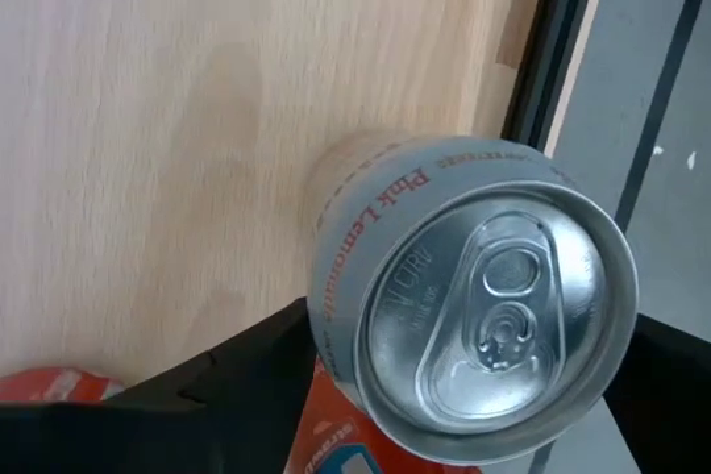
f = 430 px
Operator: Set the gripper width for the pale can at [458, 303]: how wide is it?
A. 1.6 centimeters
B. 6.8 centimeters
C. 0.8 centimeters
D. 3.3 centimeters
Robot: B
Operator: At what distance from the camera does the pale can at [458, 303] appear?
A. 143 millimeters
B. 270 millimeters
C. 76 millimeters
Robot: C
